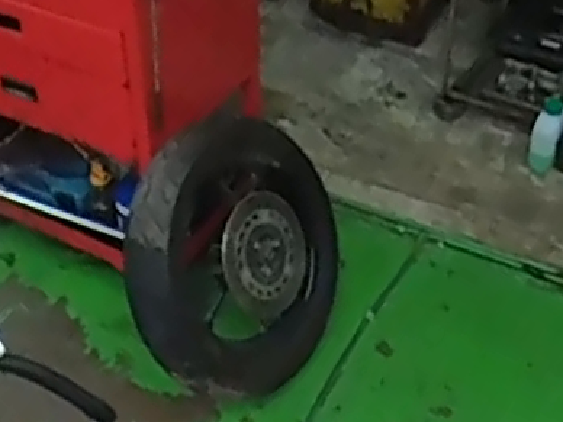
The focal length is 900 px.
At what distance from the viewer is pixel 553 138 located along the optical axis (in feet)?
6.369

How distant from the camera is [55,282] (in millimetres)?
1912

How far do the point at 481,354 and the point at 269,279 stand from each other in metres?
0.481

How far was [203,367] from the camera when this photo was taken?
1.537 metres

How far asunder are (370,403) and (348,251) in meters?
0.323

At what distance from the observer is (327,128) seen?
212.5 centimetres

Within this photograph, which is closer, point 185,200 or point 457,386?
point 185,200

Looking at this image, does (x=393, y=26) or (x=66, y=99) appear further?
(x=393, y=26)

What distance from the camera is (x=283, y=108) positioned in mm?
2174

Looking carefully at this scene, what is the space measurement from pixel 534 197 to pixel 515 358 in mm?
373

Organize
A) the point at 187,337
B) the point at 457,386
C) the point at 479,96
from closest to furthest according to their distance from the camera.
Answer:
1. the point at 187,337
2. the point at 457,386
3. the point at 479,96

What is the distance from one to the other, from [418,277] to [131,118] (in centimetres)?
73.4

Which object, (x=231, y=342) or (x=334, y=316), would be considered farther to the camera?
(x=334, y=316)

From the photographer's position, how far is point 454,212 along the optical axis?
198.4 cm

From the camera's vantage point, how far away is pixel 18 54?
1548 millimetres

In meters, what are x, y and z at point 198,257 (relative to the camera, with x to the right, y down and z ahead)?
(-0.146, 0.080, 1.575)

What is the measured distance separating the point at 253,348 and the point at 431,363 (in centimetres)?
37.2

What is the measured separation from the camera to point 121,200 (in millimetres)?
1872

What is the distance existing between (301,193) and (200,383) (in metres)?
0.427

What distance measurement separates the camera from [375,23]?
224.0 centimetres

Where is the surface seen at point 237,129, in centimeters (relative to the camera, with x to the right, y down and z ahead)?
(-8.1, -14.8, 163.0)

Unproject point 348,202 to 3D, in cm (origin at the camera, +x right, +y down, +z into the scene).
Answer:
(15.2, -2.1, 204.9)

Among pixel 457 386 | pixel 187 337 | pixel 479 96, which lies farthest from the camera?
pixel 479 96
